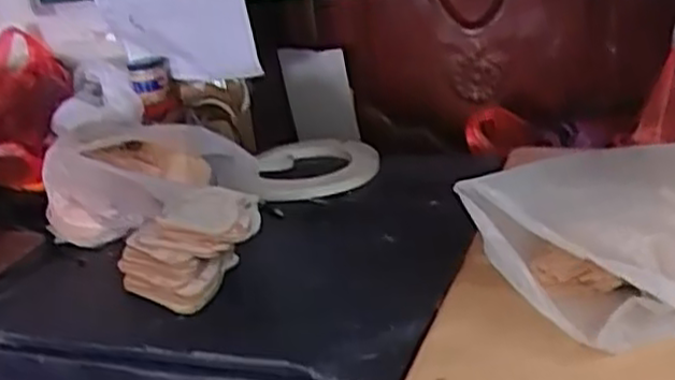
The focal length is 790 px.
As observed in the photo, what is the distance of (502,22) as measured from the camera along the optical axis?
59.76 inches

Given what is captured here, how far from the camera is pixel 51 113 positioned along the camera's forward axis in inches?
57.25

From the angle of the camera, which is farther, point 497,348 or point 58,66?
point 58,66

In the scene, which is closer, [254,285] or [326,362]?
[326,362]

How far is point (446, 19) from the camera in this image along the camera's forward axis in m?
1.464

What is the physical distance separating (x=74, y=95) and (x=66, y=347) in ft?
2.406

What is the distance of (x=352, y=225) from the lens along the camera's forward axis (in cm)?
112.9

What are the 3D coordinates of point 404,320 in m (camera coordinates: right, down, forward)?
(0.070, 0.137, 0.821)

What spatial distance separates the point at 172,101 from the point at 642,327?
3.267ft

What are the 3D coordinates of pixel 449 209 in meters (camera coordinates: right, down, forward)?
(0.151, 0.027, 1.057)

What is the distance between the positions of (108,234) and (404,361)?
540 millimetres

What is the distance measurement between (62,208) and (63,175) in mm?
95

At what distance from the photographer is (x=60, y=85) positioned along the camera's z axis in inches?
57.02

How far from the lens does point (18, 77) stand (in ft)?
4.901

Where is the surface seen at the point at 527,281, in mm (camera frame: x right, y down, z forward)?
(181, 88, 749)

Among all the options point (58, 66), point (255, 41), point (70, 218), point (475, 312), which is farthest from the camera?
point (58, 66)

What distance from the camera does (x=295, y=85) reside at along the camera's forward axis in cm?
153.7

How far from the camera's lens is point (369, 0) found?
49.93 inches

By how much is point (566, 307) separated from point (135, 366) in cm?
47.6

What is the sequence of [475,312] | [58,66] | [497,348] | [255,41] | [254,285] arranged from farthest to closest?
[58,66] → [255,41] → [254,285] → [475,312] → [497,348]

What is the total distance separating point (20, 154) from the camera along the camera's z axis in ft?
4.434

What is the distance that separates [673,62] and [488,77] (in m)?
0.448

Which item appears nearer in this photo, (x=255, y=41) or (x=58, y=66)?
(x=255, y=41)
